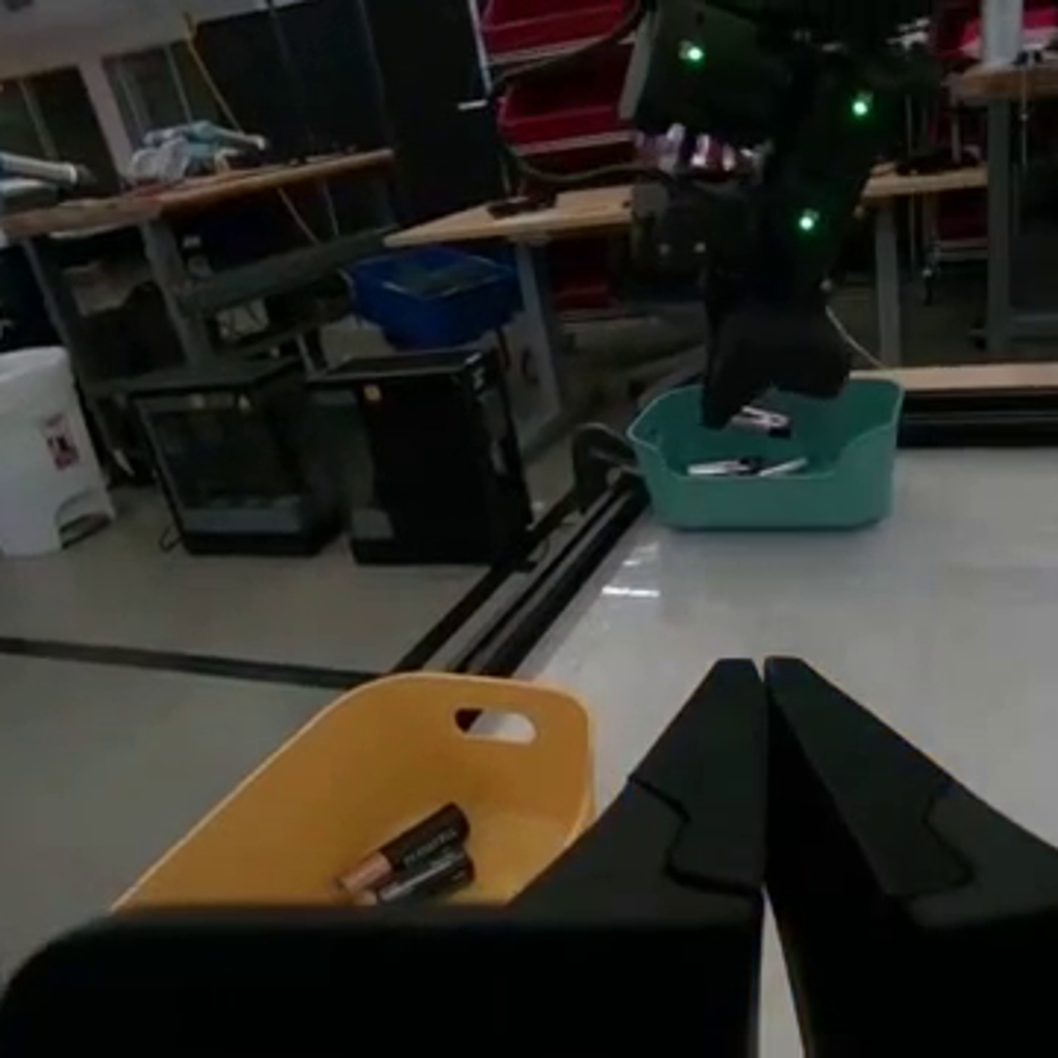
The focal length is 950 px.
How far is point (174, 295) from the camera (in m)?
3.28
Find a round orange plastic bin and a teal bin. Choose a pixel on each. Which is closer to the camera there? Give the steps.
Round orange plastic bin: at (380, 762), depth ≈ 34.1 cm
Teal bin: at (830, 498), depth ≈ 52.5 cm
Comparison: 34.1 < 52.5
Closer: round orange plastic bin
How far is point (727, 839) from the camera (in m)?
0.07
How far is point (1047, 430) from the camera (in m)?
0.60
